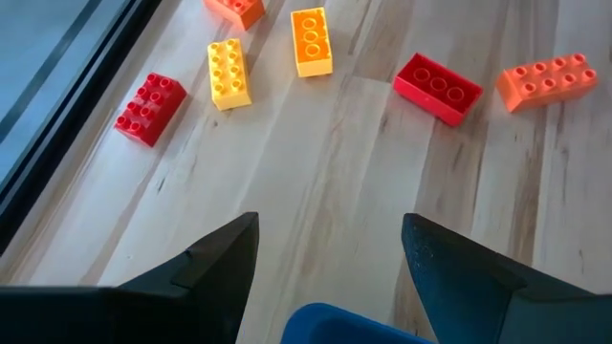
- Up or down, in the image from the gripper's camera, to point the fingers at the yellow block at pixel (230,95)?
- Up.
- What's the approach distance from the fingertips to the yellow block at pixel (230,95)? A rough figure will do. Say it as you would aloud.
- One hundred eighty-five millimetres.
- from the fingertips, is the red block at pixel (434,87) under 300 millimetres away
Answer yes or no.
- Yes.
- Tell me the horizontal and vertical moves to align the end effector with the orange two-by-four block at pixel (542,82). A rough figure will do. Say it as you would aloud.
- Right one hundred seventy-six millimetres, up forty-one millimetres.
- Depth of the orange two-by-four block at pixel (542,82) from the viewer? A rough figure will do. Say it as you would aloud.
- Two hundred forty-four millimetres.
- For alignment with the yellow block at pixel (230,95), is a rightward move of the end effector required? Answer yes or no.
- No.
